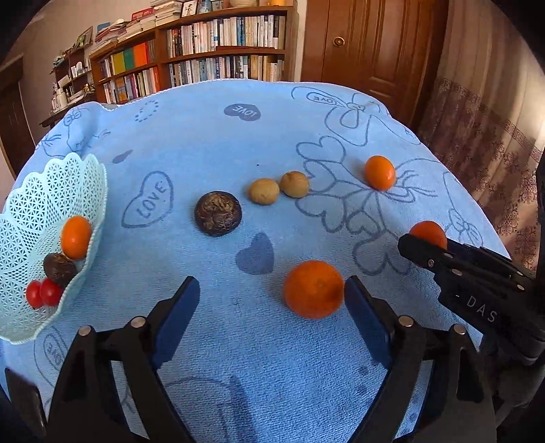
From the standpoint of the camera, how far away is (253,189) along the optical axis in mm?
186

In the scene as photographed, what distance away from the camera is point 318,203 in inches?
7.90

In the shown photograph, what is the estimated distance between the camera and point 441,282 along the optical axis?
0.300ft

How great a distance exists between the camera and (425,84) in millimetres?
810

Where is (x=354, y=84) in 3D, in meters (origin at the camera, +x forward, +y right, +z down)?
(1.000, 0.513, -0.845)

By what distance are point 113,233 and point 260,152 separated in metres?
0.19

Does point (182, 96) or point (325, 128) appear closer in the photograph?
point (325, 128)

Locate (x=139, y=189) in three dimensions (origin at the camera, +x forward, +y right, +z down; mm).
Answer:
(196, -144, -37)

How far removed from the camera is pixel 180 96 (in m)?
0.35

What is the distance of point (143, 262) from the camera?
0.15 m

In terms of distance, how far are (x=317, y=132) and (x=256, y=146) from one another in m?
0.10

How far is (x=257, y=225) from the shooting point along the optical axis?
180mm

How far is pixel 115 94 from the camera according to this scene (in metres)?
1.12

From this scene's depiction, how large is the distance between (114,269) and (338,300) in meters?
0.18

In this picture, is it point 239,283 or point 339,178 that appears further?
point 339,178

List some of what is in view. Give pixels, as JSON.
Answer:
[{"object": "lattice basket", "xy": [51, 191]}]

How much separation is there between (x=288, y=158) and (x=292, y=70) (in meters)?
1.12

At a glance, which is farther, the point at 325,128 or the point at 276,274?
the point at 325,128
